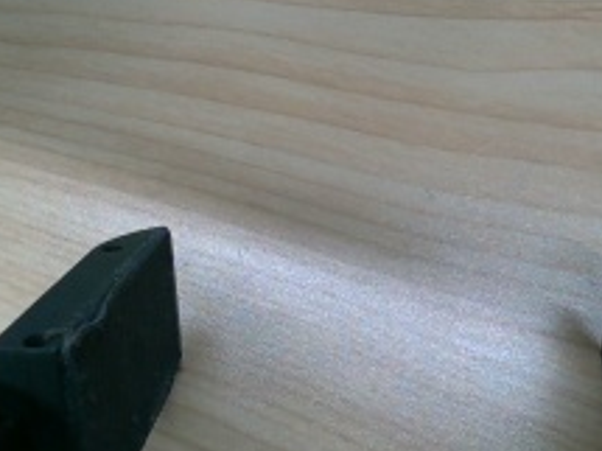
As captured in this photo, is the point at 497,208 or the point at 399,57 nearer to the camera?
the point at 497,208

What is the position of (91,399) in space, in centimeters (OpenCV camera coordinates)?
(-2.2, 1.9, 6.6)

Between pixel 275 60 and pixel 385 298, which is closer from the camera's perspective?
pixel 385 298

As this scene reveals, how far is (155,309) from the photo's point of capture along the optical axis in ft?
0.274

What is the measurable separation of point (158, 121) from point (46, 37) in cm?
3.8

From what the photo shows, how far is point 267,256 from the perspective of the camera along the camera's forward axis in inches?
4.49

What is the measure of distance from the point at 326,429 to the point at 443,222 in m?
0.045

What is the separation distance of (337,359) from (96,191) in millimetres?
58

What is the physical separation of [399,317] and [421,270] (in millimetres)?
10

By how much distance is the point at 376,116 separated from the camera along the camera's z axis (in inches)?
5.08

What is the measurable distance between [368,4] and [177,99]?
51mm

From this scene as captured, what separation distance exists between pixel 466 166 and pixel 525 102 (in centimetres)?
2.2

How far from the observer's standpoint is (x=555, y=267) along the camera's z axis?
0.110 metres

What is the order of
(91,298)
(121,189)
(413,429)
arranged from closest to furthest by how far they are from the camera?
(91,298) → (413,429) → (121,189)

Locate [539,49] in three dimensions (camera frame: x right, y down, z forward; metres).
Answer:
(0.054, -0.040, 0.136)

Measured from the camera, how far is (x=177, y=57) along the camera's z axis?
0.140 metres

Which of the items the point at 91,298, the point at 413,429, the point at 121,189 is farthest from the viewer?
the point at 121,189

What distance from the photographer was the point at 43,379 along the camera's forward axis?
0.062m

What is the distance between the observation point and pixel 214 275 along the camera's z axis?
0.113 m

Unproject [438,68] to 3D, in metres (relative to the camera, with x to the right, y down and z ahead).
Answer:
(0.031, -0.035, 0.135)

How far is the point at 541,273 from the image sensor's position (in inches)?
4.30

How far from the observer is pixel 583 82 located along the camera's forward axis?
13.1 cm

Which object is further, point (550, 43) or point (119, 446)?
point (550, 43)
